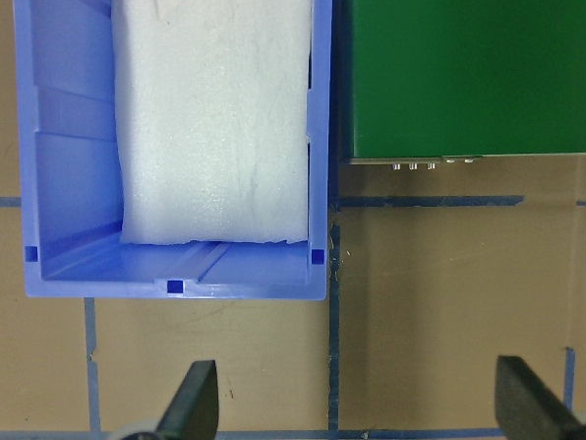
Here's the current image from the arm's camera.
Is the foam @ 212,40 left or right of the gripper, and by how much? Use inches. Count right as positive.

-4

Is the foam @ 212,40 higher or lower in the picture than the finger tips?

Higher.

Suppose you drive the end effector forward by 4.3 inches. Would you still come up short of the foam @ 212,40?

Yep.

